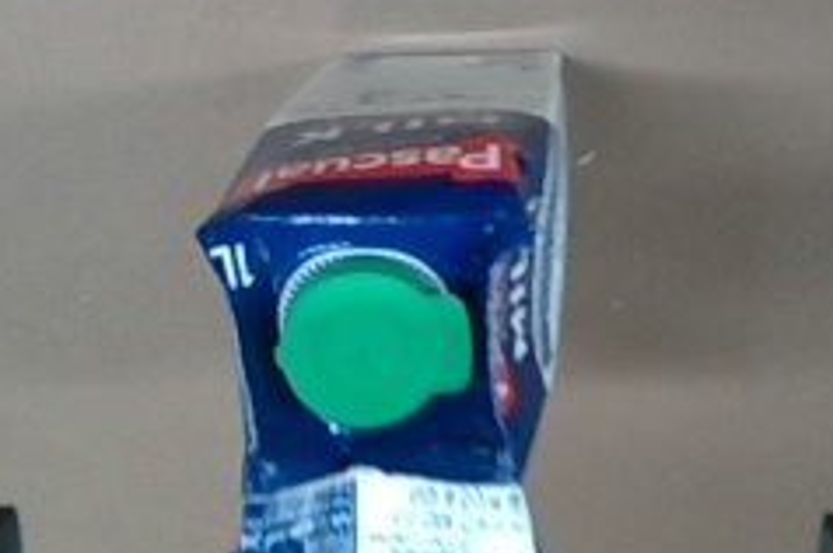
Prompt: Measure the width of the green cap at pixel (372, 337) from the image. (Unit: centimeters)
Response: The breadth of the green cap at pixel (372, 337) is about 3.5 cm.

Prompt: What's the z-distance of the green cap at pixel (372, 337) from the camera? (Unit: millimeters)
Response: In camera coordinates, the green cap at pixel (372, 337) has a depth of 249 mm.

